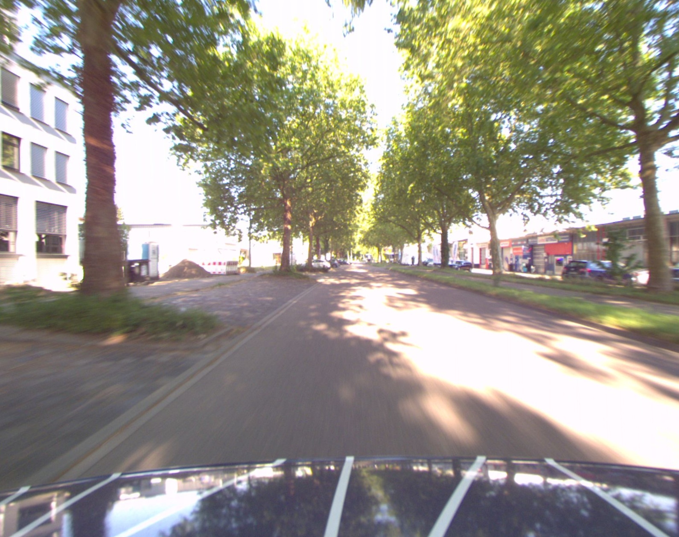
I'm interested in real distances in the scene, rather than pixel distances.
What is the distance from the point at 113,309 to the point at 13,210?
19.6 m

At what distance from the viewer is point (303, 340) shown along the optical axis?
26.1ft

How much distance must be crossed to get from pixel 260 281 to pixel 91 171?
17.1 m

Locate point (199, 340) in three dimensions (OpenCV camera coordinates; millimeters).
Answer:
(-2547, 1306, 7206)

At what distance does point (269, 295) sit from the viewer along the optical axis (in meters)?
16.7

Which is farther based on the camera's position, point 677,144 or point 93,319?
point 677,144

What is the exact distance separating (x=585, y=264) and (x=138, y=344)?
21.7m

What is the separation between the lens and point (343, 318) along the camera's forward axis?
9.46m

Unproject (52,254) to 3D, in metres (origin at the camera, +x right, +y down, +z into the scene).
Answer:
(-17.21, -0.82, 23.90)

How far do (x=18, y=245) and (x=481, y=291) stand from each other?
78.3 feet

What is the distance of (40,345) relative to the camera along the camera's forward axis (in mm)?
6351

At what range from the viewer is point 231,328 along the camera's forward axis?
9.14 metres

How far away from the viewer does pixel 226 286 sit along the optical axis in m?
20.2

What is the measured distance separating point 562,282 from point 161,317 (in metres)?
16.2

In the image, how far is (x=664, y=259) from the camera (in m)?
12.3

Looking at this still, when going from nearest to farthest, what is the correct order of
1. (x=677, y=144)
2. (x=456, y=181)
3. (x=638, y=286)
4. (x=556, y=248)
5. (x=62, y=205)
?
(x=638, y=286)
(x=677, y=144)
(x=62, y=205)
(x=456, y=181)
(x=556, y=248)

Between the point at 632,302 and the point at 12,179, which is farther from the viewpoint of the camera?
the point at 12,179

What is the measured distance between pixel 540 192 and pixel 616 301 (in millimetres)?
24758

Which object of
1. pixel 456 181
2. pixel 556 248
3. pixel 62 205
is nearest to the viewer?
pixel 62 205

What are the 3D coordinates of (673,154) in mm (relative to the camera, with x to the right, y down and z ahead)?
(14504, -4922, 16325)

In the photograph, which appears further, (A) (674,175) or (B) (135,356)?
(A) (674,175)

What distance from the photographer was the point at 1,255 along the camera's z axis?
20.3 meters

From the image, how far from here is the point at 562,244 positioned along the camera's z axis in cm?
4487
